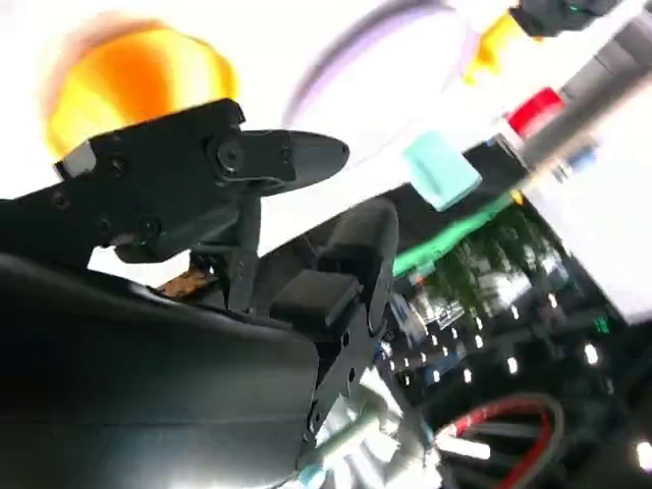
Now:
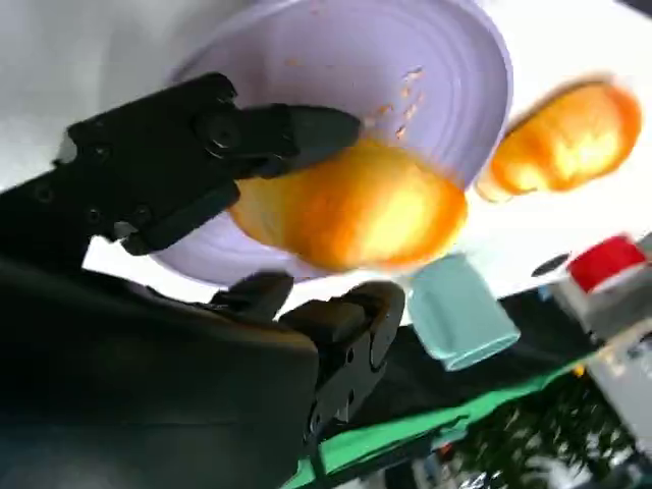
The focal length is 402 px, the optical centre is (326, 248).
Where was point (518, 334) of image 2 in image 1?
[480, 179]
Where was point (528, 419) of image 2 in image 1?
[476, 247]
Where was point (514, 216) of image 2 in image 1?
[472, 96]
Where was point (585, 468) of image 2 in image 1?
[523, 274]
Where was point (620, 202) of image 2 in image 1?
[543, 66]
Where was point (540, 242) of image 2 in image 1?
[488, 107]
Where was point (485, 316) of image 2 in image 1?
[458, 170]
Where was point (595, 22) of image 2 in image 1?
out of view
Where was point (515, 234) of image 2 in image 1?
[472, 107]
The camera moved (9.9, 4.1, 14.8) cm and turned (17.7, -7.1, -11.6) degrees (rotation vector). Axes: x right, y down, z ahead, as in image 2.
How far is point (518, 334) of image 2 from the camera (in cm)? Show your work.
Same point in image 1: (480, 179)
Lens distortion: small
Corrected for the turn = (480, 179) rotated by (-17.7, 7.1, 11.6) degrees = (540, 343)
Shift in x = 540 - 518 = 22 px
Pixels from centre = 540 - 326 = 214 px
Depth = (focal length * move right - pixels from centre * move ahead) / shift = (402 * 9.9 - 214 * 14.8) / 22 = (3979.8 - 3167.2) / 22 = 812.6 / 22 = 36.9 cm
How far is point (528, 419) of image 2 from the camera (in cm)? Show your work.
Same point in image 1: (476, 247)
Lens distortion: small
Corrected for the turn = (476, 247) rotated by (-17.7, 7.1, 11.6) degrees = (531, 419)
Shift in x = 531 - 528 = 3 px, too small to triangulate
Depth ≈ 329.4 cm
